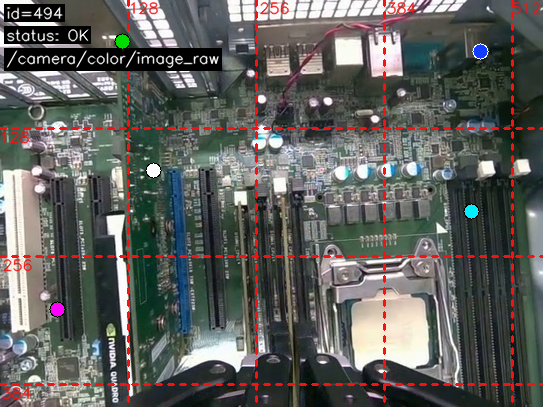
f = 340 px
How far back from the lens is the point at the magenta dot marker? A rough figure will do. Depth: 189 mm.
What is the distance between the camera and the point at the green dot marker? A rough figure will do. 127 mm.
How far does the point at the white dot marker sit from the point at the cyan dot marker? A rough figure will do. About 177 mm apart.
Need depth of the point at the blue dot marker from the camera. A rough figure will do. 176 mm or so.
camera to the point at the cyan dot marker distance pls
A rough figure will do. Somewhere near 195 mm.
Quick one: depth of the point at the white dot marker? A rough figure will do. That's 153 mm.
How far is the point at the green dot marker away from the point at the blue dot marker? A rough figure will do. 176 mm or so.
